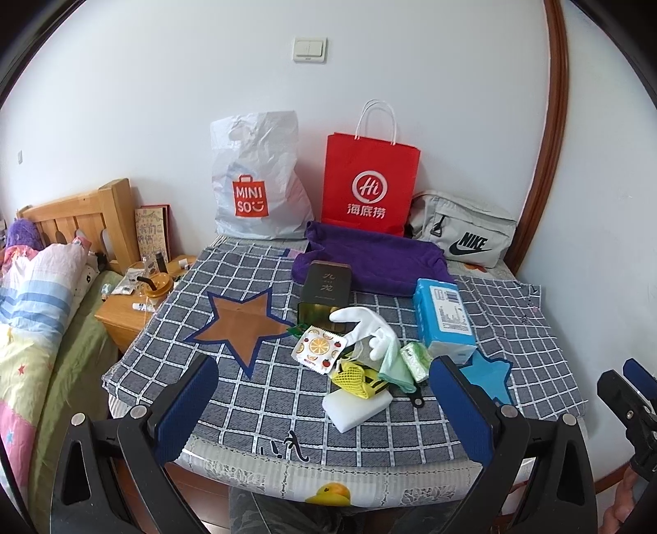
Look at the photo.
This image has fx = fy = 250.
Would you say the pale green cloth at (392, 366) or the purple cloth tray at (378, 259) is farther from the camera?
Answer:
Probably the purple cloth tray.
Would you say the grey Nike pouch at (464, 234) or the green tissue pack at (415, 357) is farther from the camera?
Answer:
Probably the grey Nike pouch.
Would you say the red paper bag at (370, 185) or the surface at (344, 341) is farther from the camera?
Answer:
Probably the red paper bag at (370, 185).
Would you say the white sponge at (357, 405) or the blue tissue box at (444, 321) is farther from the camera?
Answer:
Probably the blue tissue box.
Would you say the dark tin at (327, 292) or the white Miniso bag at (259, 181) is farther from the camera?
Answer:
Probably the white Miniso bag.
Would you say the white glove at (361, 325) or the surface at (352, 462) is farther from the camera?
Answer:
Probably the white glove at (361, 325).
